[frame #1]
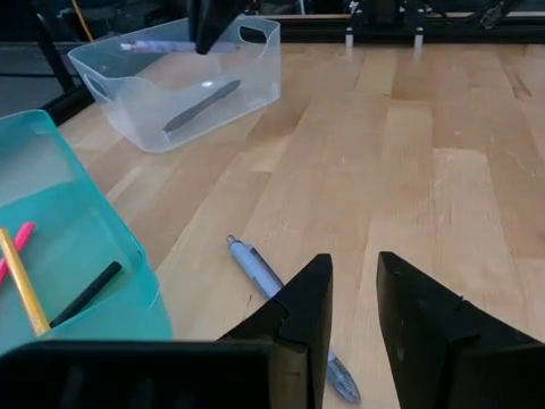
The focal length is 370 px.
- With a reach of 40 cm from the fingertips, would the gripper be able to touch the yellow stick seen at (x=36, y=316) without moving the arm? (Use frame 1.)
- yes
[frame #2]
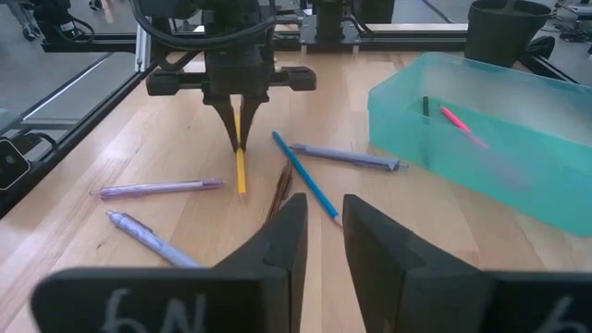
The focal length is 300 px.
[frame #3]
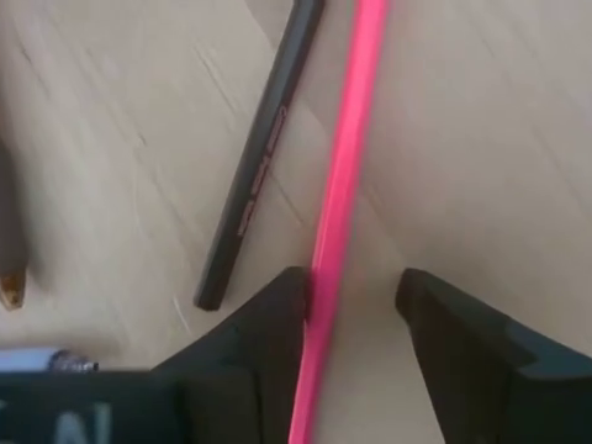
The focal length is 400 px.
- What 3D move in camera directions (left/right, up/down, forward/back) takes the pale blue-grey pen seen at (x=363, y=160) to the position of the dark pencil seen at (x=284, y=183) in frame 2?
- left: 9.2 cm, down: 2.6 cm, back: 1.9 cm
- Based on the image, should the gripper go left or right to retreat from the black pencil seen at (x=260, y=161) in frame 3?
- right
